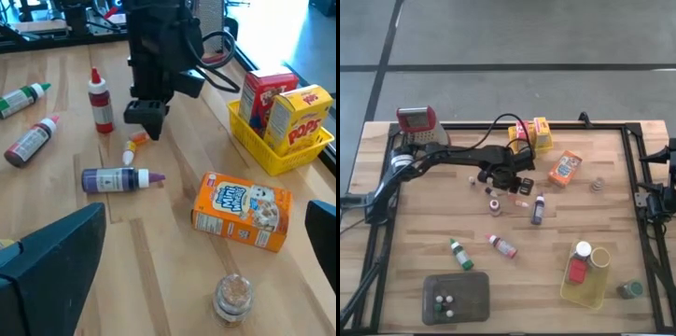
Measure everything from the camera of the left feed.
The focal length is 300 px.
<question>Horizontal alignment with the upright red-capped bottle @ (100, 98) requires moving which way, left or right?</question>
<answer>left</answer>
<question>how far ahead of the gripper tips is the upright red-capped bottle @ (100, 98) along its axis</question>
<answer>0.409 m</answer>
